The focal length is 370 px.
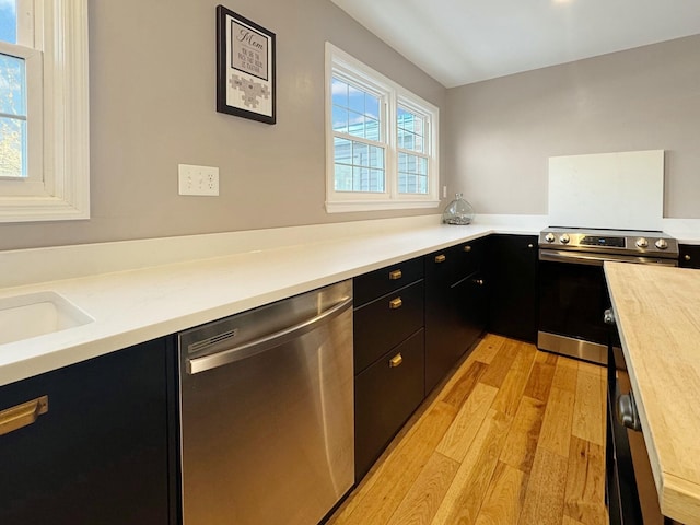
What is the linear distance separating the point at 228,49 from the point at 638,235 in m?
2.74

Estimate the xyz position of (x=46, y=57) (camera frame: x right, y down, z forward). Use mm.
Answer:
(-926, -626, 1114)

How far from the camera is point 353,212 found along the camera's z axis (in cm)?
246

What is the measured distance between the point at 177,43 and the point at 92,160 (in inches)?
22.6

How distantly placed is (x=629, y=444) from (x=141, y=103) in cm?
172

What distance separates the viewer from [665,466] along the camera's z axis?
345 mm

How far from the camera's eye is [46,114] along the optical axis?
3.68 feet

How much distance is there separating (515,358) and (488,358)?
20 cm

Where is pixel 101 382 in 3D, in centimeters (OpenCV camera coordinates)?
(-47, 23, 69)

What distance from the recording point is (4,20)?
3.49 feet

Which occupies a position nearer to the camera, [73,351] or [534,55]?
[73,351]

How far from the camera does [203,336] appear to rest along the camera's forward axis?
85 cm

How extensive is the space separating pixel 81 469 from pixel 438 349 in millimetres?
1756

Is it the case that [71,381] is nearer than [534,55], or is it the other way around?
[71,381]

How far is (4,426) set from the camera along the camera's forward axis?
574 mm

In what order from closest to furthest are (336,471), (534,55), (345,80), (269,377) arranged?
(269,377), (336,471), (345,80), (534,55)

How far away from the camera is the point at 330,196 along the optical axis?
7.27ft

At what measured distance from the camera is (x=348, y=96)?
98.7 inches

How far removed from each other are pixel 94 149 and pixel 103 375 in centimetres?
87

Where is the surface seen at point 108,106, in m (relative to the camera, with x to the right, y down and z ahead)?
(-0.82, -0.53, 1.23)

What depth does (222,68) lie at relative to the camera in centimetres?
154

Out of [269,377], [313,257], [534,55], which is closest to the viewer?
[269,377]

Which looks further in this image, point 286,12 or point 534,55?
point 534,55
